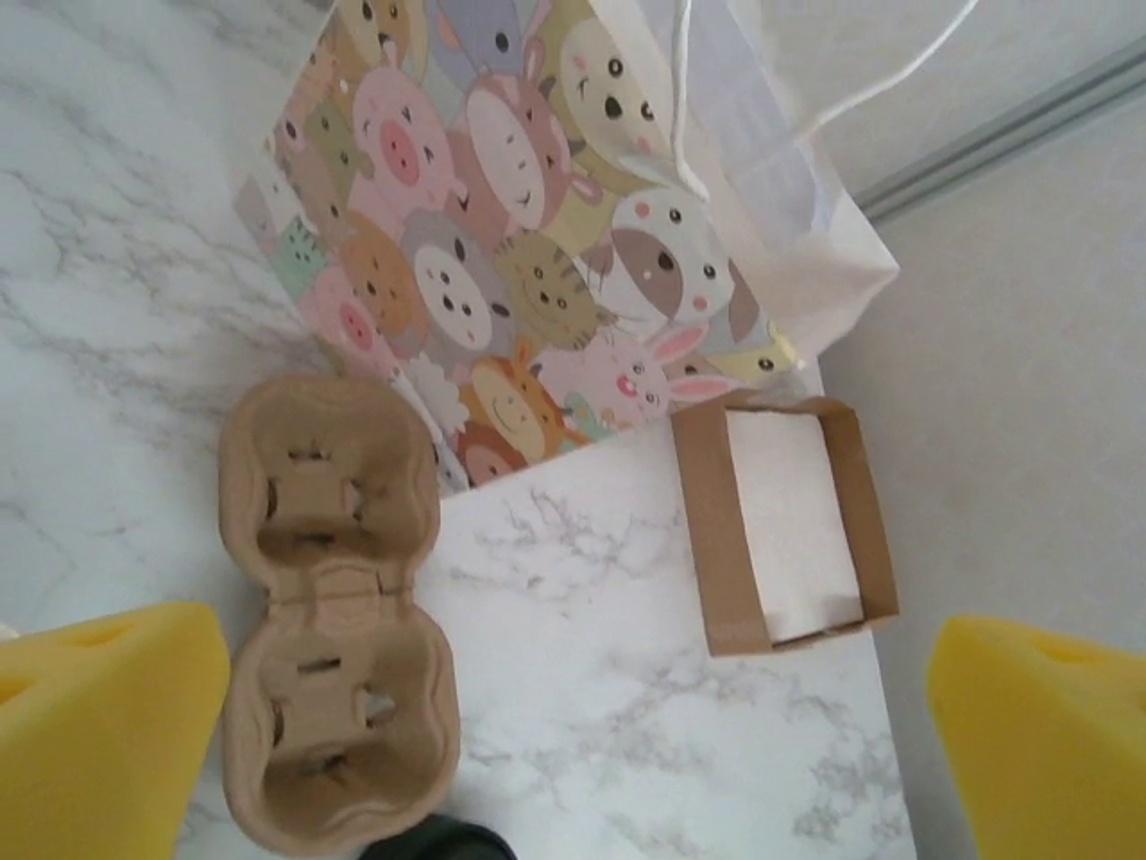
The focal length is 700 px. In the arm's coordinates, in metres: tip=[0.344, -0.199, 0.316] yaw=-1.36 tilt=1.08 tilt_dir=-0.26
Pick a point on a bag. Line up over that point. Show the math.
Bag: pixel (462, 201)
Where the gripper would land: (145, 685)
Error right in the image ≈ 0.043 m
Error up in the image ≈ 0.179 m
Image right, in the arm's axes = (cos(yaw), sin(yaw)) = (cos(-1.36), sin(-1.36)) = (0.209, -0.978)
Image up, in the arm's axes = (-sin(yaw), cos(yaw)) = (0.978, 0.209)
Move = error right × image right + error up × image up = 0.043 × (0.209, -0.978) + 0.179 × (0.978, 0.209) = (0.184, -0.005) m
Target = tip + move = (0.344, -0.199) + (0.184, -0.005) = (0.528, -0.204) m
Length of the move = √(0.184² + (-0.005)²) = 0.184 m
Lined up before the move (within 0.02 m)? 0.184 ≥ 0.02, so no
